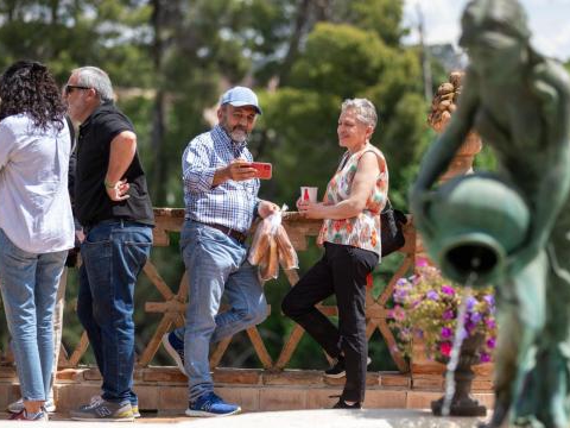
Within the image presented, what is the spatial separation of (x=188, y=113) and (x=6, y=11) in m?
6.48

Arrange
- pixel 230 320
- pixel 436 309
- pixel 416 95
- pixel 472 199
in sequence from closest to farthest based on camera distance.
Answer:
pixel 472 199 → pixel 436 309 → pixel 230 320 → pixel 416 95

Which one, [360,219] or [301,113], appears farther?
[301,113]

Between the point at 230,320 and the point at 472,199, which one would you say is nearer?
the point at 472,199

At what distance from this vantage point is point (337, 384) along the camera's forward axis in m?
12.8

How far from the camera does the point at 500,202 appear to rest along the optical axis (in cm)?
776

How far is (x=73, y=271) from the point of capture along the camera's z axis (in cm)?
4713

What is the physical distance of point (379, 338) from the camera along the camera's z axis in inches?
1900

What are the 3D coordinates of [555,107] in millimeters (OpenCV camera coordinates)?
(1014, -399, 8017)

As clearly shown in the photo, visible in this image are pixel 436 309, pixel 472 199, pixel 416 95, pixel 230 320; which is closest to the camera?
pixel 472 199

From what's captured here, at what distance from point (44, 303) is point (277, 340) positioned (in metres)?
43.8

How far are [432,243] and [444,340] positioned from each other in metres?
2.45

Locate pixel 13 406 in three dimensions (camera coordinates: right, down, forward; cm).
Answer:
(-154, 109, 1216)

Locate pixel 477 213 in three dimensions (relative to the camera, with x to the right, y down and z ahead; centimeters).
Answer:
(70, 0, 773)

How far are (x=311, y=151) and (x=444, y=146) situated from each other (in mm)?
45447

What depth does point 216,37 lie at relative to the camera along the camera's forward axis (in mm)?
59241

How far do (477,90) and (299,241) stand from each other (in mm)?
5084

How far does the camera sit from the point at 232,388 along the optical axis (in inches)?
507

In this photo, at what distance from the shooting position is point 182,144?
55703mm

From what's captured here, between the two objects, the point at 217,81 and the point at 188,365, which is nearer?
the point at 188,365

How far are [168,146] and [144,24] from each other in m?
3.34

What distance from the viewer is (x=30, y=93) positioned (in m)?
11.5

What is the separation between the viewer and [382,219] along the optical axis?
12.4m
